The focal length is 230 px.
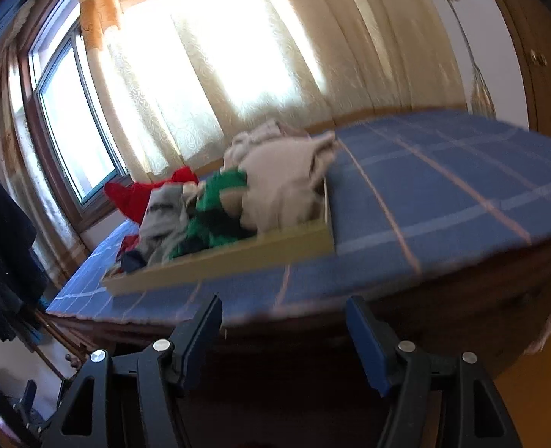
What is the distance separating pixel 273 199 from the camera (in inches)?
6.92

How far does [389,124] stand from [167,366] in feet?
1.930

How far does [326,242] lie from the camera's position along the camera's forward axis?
16.8cm

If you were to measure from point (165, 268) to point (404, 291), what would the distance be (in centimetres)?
20.5

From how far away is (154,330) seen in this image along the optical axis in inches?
7.25

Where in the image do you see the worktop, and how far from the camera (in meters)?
(451, 280), 0.111 meters

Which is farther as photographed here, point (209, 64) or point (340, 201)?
point (209, 64)

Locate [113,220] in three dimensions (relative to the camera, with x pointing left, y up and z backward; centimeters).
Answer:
(82.0, 3.1, -97.5)

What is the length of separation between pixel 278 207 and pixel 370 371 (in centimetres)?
12.6

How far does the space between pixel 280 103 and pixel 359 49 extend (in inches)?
10.67

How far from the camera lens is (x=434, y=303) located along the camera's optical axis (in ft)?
0.380

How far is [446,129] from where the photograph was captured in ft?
1.092

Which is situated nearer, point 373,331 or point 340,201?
point 373,331

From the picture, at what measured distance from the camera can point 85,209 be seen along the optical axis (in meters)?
1.055

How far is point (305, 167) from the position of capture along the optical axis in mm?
220

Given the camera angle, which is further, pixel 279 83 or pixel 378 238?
pixel 279 83

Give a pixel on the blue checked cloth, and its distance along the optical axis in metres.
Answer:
[432,189], 0.193 metres

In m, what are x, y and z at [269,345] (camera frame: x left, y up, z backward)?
(0.005, -0.094, -0.164)

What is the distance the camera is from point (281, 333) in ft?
0.480
